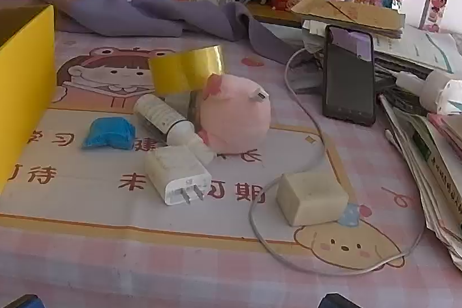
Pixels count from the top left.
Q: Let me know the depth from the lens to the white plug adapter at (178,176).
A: It's about 35.3 centimeters away.
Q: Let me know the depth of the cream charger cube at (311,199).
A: It's about 34.2 centimeters away.
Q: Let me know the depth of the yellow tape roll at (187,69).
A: It's about 43.5 centimeters away.
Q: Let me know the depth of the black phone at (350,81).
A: It's about 52.8 centimeters away.
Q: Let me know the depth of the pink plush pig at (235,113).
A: It's about 39.6 centimeters away.
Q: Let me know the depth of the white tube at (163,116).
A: It's about 42.1 centimeters away.
